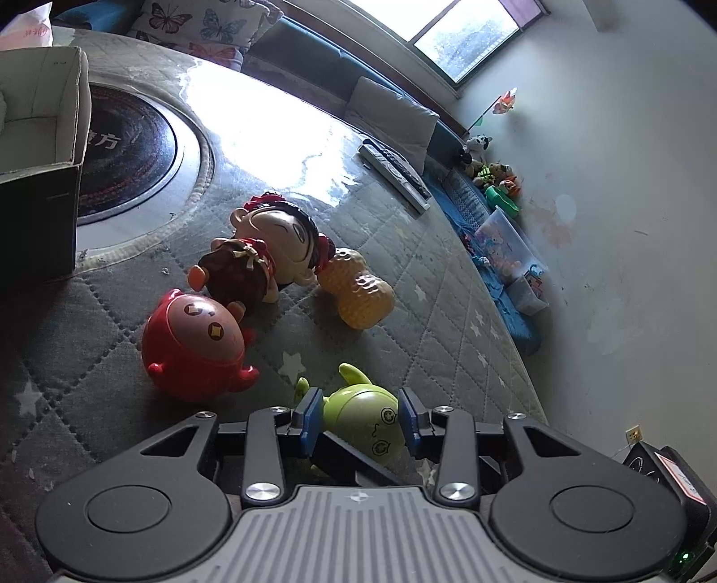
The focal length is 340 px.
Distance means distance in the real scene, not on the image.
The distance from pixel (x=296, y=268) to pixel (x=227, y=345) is 8.4 cm.
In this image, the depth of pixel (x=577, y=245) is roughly 166.7 cm.
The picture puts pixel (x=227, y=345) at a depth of 12.9 cm.
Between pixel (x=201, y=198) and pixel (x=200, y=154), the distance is 7.1 cm.
